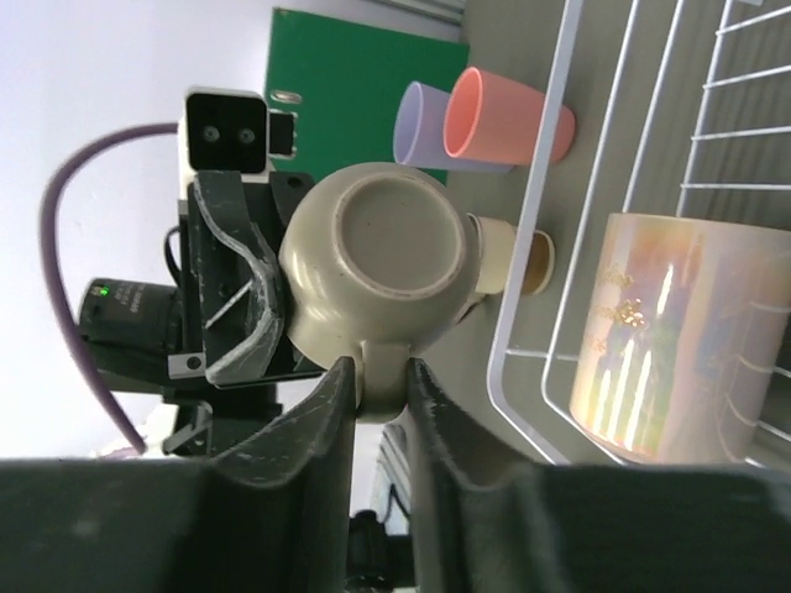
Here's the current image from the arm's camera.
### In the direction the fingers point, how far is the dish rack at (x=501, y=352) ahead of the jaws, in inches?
3.9 inches ahead.

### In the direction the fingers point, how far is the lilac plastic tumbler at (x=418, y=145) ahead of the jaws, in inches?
14.0 inches ahead.

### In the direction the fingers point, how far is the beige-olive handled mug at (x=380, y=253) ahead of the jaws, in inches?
0.7 inches ahead.

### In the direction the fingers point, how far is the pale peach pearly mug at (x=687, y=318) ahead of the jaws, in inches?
1.8 inches ahead.

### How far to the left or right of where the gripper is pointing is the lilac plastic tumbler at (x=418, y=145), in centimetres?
Roughly 2.8 centimetres to the right.

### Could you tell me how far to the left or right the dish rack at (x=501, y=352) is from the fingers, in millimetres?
That's 74 millimetres to the right.

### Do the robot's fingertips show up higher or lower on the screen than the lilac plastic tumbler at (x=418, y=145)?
The robot's fingertips are lower in the photo.

